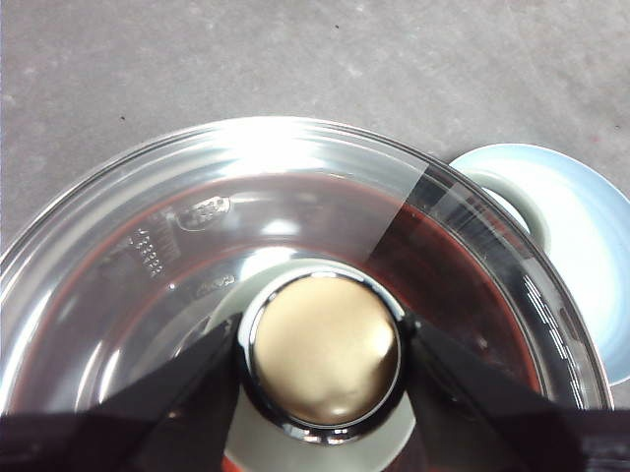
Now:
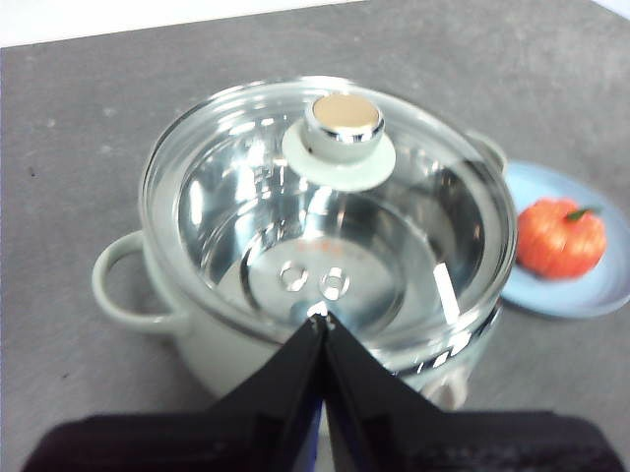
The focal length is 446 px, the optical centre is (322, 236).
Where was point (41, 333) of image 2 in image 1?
out of view
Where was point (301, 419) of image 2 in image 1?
on the gripper
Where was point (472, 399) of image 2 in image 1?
out of view
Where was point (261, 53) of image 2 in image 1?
out of view
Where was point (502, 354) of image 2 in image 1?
hidden
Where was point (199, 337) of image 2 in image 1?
out of view
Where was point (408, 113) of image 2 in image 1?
[395, 176]
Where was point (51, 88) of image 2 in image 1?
out of view
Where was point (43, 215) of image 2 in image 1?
out of view
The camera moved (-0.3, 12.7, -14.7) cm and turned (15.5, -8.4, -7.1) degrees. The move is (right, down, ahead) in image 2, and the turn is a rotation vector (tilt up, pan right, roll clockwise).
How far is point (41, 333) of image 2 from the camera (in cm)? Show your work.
In image 1: out of view, so can't triangulate
Depth by eye ≈ 36.5 cm
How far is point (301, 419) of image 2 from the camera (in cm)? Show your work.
In image 1: it moves with the camera, so can't triangulate
Depth by eye ≈ 9.0 cm
